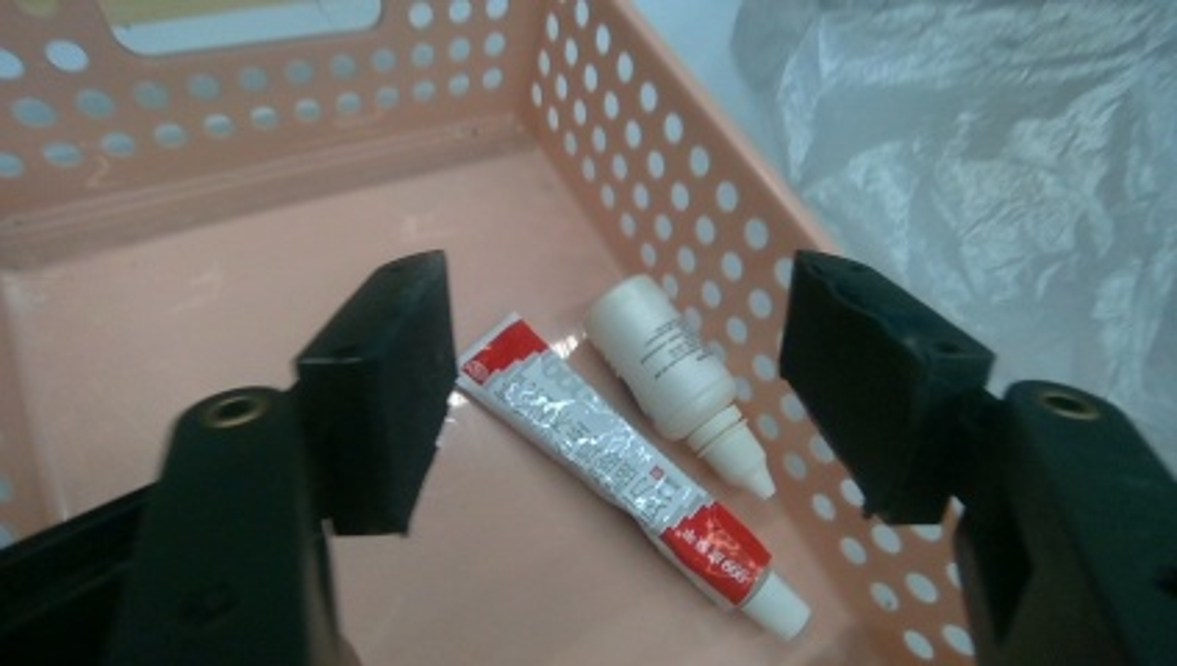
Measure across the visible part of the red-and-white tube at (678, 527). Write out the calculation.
Real span ≈ 13.2 cm
Opposite edges: (479, 342), (794, 635)
Span in pixels = √((794 − 479)² + (635 − 342)²) = 430 px
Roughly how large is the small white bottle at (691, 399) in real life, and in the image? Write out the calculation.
Real span ≈ 8.2 cm
Opposite edges: (611, 292), (766, 499)
Span in pixels = √((766 − 611)² + (499 − 292)²) = 259 px
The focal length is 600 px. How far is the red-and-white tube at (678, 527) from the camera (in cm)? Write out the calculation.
Depth = focal length × real span ÷ span in pixels = 600 × 13.2 ÷ 430 = 18.4 cm
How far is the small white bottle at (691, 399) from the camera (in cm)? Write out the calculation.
Depth = focal length × real span ÷ span in pixels = 600 × 8.2 ÷ 259 = 19.0 cm
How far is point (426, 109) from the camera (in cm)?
24.1
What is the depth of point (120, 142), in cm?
19.3
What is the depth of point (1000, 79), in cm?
37.8
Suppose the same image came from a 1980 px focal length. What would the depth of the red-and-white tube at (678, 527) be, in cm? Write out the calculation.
Depth = focal length × real span ÷ span in pixels = 1980 × 13.2 ÷ 430 = 60.8 cm
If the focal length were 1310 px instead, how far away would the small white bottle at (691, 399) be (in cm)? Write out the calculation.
Depth = focal length × real span ÷ span in pixels = 1310 × 8.2 ÷ 259 = 41.5 cm
